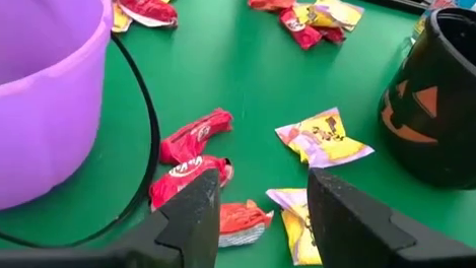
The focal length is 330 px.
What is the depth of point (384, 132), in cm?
37.5
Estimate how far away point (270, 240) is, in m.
0.273
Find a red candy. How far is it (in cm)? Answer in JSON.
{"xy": [184, 145], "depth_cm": 29.5}
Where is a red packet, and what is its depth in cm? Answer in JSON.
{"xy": [306, 34], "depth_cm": 47.7}
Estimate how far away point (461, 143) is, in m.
0.299
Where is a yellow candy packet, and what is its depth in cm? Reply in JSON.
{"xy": [289, 197], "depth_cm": 28.3}
